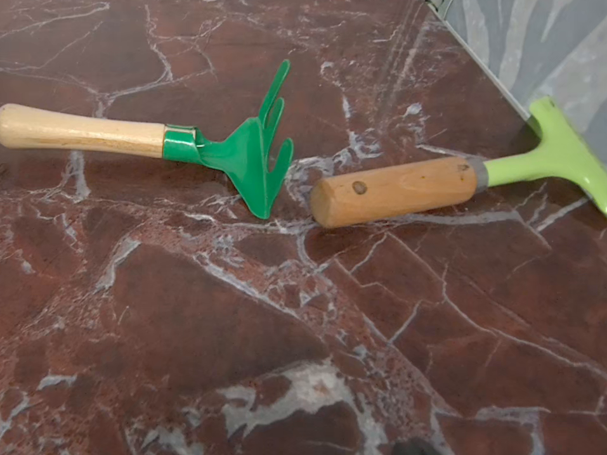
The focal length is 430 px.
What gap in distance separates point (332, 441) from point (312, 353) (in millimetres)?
31

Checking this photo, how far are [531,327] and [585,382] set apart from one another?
0.025m

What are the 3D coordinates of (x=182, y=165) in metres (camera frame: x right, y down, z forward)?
(-0.068, -0.032, 0.229)

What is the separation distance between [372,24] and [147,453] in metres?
0.319

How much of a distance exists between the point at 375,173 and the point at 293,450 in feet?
0.397

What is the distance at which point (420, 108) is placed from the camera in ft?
0.984

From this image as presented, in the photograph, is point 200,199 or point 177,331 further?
point 200,199

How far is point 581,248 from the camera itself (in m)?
0.256

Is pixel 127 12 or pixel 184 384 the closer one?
pixel 184 384

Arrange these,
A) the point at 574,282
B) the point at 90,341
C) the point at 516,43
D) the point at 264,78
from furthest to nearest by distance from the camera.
the point at 516,43, the point at 264,78, the point at 574,282, the point at 90,341

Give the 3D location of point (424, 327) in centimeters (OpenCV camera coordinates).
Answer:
(4.8, 4.0, 20.8)

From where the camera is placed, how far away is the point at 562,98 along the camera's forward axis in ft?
1.233

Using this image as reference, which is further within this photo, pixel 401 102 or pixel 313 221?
pixel 401 102

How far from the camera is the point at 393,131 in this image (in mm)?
281

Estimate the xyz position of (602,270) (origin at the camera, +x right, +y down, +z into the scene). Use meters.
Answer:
(0.136, 0.018, 0.250)

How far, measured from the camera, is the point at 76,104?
0.238 metres

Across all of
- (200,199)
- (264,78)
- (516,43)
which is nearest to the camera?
(200,199)

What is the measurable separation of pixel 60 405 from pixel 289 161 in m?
0.153

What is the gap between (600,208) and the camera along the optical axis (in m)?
0.267

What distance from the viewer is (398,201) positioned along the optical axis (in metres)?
0.223

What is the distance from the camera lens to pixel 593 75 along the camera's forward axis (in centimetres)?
35.4

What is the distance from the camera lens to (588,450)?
0.639 feet

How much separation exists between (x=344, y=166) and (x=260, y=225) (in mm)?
65
